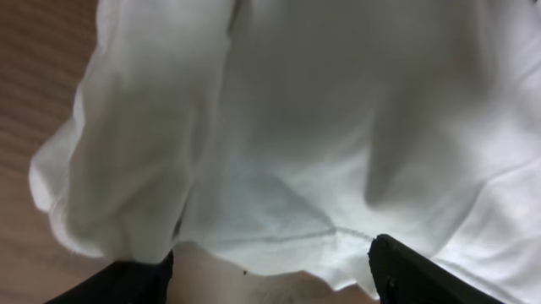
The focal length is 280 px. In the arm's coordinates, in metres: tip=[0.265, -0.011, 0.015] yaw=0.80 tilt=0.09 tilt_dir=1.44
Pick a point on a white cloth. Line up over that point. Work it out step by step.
White cloth: pixel (316, 125)
Spot straight below the gripper: (266, 212)
Gap right in the image ~ 0.019 m
Gap up in the image ~ 0.036 m
Image right, in the arm's axes = (cos(yaw), sin(yaw)) = (cos(0.80), sin(0.80)) = (0.697, 0.717)
Image up, in the arm's axes = (-sin(yaw), cos(yaw)) = (-0.717, 0.697)
Move = gap right * image right + gap up * image up = 0.019 * (0.697, 0.717) + 0.036 * (-0.717, 0.697) = (-0.013, 0.039) m
Target = tip + move = (0.265, -0.011) + (-0.013, 0.039) = (0.252, 0.028) m
Distance to move = sqrt((-0.013)**2 + 0.039**2) = 0.041 m
Lined up before moving (within 0.02 m)? 0.041 >= 0.02, so no
